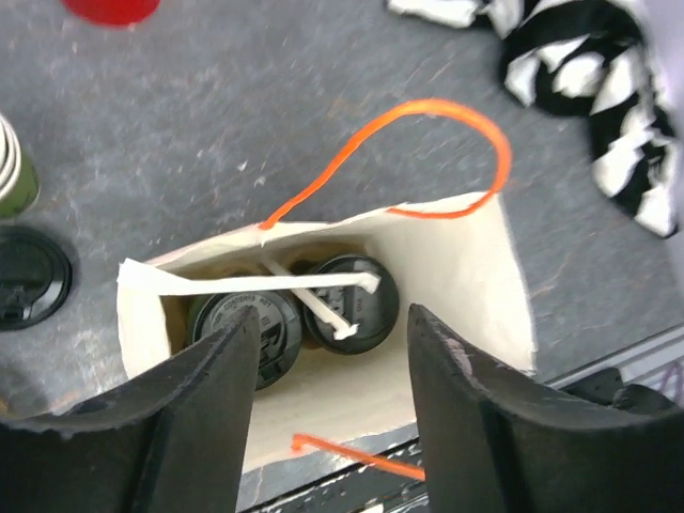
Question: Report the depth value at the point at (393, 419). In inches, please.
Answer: 10

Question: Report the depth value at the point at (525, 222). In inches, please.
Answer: 24

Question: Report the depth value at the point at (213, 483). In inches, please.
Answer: 3

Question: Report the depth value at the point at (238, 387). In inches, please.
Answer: 4

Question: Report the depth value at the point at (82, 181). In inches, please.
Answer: 18

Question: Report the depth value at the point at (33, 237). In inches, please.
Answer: 16

